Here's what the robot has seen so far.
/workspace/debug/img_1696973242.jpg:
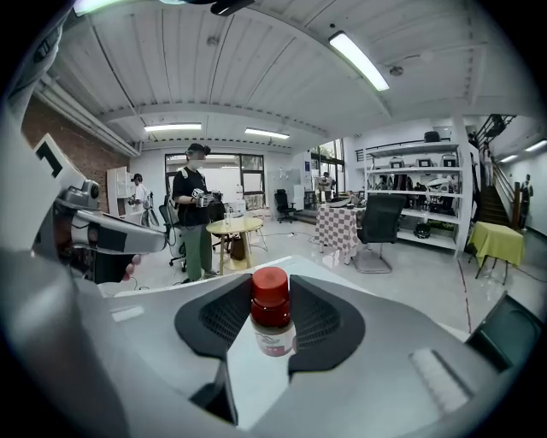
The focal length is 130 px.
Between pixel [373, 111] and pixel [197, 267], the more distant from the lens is pixel [373, 111].
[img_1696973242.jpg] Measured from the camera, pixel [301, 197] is 5.09 m away.
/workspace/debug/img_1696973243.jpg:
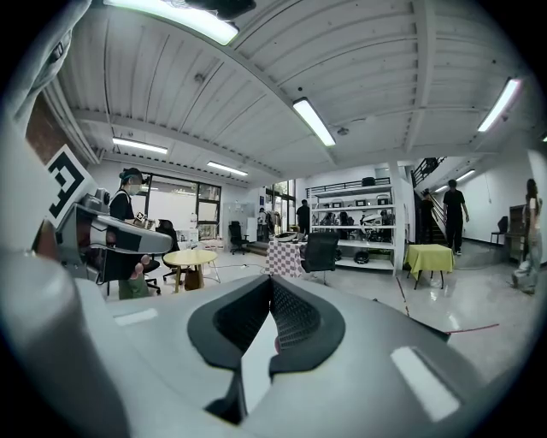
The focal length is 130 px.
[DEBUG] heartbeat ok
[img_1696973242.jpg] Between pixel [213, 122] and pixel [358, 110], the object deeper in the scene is pixel [213, 122].
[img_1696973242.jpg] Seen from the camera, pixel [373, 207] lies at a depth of 1.23 m.
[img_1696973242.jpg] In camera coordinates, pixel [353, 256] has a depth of 1.78 m.
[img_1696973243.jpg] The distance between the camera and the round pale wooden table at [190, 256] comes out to 1.26 m.
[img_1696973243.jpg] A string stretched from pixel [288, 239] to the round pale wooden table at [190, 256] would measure 1.51 m.
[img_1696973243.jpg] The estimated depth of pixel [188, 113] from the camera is 1.65 m.
